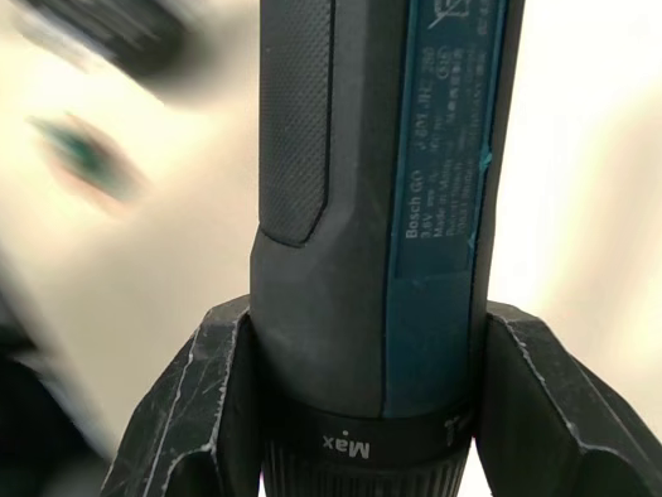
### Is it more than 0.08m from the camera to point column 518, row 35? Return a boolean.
false

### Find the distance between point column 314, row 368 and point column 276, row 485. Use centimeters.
Best guess: 3.0cm.

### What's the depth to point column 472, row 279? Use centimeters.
Estimated at 6.9cm.

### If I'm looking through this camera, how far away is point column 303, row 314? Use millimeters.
It's about 70mm away.

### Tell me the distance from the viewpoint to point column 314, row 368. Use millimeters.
It's about 71mm away.

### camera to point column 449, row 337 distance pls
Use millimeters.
71mm.

